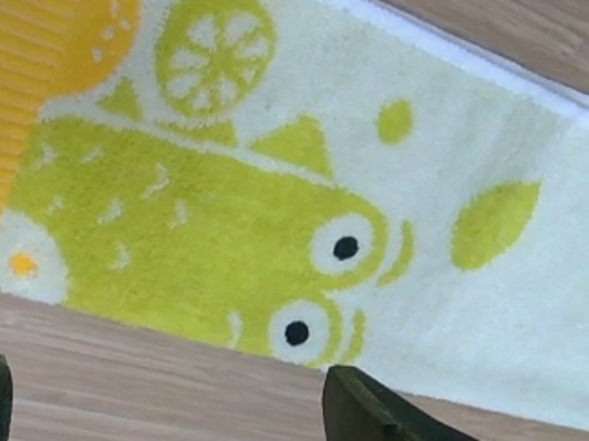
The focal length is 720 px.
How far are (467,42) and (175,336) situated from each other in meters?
0.137

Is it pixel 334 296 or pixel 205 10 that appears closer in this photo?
pixel 205 10

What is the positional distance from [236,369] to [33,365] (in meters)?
0.073

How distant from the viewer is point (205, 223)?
0.226 m

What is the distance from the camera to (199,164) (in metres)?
0.217

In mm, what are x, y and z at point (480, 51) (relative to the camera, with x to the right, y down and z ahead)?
(59, -54, 249)

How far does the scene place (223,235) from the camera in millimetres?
230

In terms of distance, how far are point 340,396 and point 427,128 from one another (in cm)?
13.7

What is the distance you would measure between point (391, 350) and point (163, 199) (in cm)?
11.6

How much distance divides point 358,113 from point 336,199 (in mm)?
28

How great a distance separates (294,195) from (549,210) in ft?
0.344

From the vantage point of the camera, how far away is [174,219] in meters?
0.221

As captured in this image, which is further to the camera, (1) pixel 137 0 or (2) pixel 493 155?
(2) pixel 493 155

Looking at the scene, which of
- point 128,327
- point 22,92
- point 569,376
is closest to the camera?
point 22,92

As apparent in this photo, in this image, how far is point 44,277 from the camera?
0.696 ft

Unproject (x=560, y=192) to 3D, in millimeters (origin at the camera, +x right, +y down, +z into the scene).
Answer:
(96, -10, 280)

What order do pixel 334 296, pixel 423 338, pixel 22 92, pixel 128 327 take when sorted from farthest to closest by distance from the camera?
pixel 423 338
pixel 334 296
pixel 128 327
pixel 22 92

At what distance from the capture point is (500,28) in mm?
248

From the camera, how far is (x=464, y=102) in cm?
25.2

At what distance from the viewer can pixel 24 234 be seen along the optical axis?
0.203m

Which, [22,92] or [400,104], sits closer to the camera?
[22,92]

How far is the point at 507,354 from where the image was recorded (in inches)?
11.85

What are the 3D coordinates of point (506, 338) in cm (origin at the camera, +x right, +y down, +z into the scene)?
(8.4, 4.8, 29.8)
